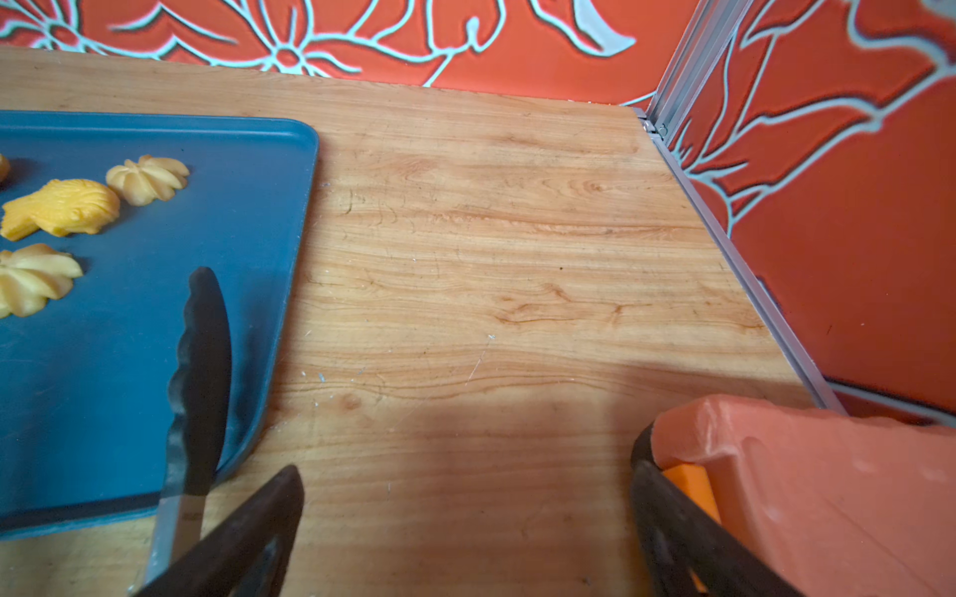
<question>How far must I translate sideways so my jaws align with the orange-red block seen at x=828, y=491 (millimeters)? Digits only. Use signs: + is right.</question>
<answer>+120</answer>
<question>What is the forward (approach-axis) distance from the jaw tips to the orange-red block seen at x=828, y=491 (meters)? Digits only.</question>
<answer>0.010</answer>
